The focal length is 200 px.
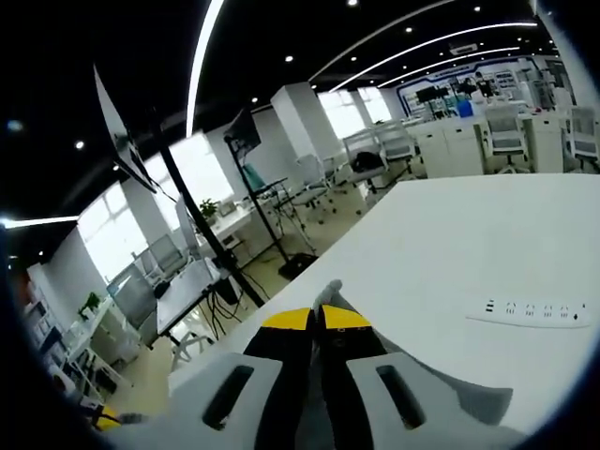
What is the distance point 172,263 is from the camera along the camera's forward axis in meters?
2.551

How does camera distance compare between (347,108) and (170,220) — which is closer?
(170,220)

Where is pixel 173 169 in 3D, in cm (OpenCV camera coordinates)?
(-47.0, -17.0, 54.8)

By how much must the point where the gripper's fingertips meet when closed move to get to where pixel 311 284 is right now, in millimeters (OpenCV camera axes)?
(-8, 120, 379)

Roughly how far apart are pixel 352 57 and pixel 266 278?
16.033ft

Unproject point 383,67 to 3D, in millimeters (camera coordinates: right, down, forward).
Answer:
(2215, -4554, 4390)

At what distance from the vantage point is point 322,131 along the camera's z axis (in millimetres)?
4075

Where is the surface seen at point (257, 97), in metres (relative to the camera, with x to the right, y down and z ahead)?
(-1.235, -2.805, 3.871)

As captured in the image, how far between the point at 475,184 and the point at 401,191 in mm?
327

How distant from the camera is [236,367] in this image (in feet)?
0.163

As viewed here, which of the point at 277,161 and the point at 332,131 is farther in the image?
the point at 277,161

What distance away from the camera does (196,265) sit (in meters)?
0.656

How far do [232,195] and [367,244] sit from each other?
425.1 cm

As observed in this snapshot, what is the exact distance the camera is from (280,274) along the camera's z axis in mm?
1991

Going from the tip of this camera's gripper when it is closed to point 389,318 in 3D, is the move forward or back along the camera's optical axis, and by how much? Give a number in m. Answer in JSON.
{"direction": "forward", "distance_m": 0.180}

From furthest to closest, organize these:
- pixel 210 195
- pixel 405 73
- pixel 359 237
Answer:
pixel 405 73 > pixel 210 195 > pixel 359 237

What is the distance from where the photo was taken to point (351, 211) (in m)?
2.828

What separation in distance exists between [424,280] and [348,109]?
603.6 cm

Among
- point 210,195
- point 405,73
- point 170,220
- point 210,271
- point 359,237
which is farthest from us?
point 405,73

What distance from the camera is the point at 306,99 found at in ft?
12.645

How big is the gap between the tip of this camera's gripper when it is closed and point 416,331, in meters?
0.244

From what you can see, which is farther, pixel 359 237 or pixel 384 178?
pixel 384 178

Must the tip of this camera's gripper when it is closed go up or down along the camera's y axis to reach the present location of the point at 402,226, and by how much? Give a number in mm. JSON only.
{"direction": "up", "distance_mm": 32}

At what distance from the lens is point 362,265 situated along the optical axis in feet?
1.588

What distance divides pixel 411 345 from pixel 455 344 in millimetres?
74

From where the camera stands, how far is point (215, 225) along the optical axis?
2.317 metres

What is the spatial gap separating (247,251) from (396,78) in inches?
258.58
